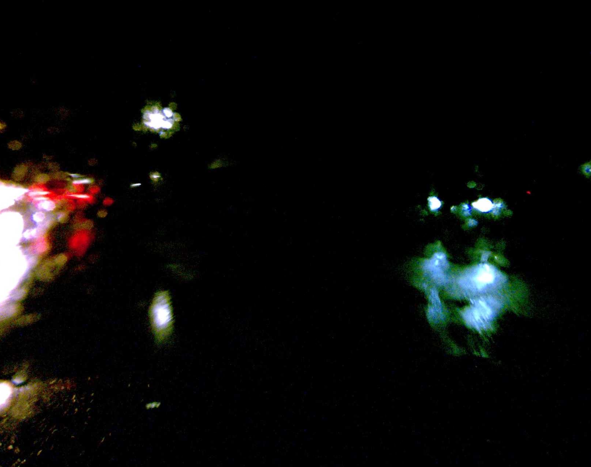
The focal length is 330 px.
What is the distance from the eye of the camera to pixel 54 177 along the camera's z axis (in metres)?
36.0

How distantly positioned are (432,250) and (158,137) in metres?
52.2

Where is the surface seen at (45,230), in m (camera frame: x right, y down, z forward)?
(-11.05, -0.24, 15.57)

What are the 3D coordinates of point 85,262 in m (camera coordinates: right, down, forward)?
(-4.53, 0.56, 7.67)

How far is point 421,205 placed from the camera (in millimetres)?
19433

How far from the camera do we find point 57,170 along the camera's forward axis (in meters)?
36.1

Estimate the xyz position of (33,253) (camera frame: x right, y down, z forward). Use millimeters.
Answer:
(-6356, 428, 8648)

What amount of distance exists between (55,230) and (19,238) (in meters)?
5.05

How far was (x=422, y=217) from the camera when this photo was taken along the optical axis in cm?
1473

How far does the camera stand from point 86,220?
16.3 m

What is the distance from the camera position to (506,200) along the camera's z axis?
32.4ft

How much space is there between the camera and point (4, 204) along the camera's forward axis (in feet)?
62.4

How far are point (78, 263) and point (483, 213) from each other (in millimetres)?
10464

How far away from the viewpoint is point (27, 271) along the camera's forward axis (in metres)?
7.01

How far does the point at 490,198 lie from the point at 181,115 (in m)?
47.3

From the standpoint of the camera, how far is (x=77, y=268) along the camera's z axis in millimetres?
7220
